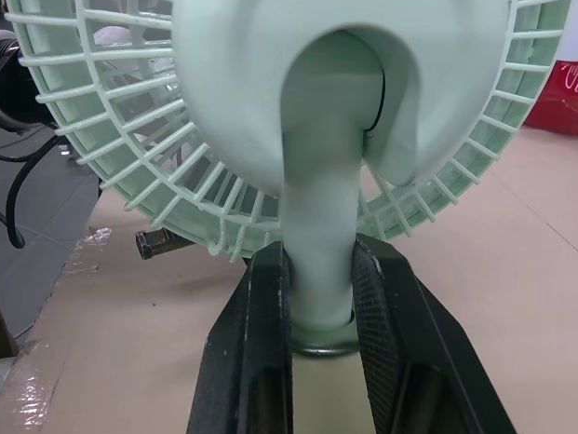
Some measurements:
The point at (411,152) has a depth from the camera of 6 cm.
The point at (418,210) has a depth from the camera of 11 cm.
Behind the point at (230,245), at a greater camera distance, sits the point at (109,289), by 14 cm.
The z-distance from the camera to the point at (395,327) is 6 cm.
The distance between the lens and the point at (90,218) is 31 cm.
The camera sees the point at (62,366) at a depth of 20 cm.
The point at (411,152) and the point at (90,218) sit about 31 cm from each other.
